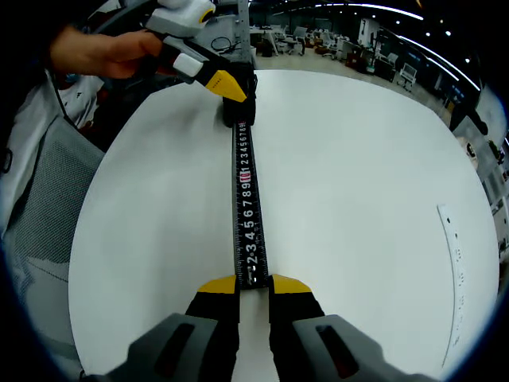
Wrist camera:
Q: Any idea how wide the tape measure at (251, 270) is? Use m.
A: 0.02 m
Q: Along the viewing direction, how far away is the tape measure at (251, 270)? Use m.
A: 0.11 m
